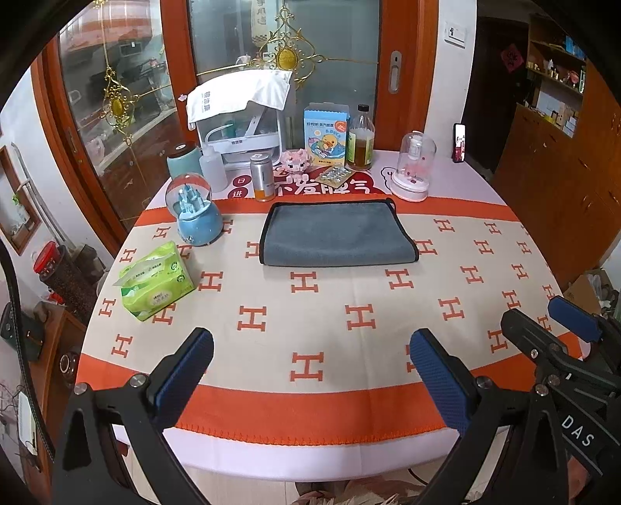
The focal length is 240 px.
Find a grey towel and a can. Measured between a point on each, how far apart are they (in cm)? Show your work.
Grey towel: pixel (338, 235), depth ≈ 47.1 cm
Can: pixel (262, 177), depth ≈ 51.9 cm
Difference across the image ≈ 21.8 cm
Depth difference = 51.9 - 47.1 = 4.8 cm
Total distance = √(difference across the image² + depth difference²) = √(21.8² + 4.8²) = 22.3 cm
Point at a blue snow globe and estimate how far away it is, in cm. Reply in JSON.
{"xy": [196, 214], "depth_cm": 42.9}
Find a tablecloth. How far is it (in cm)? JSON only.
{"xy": [349, 319], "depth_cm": 36.9}
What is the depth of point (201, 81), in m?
0.56
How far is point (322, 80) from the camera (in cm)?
61.5
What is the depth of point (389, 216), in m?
0.50
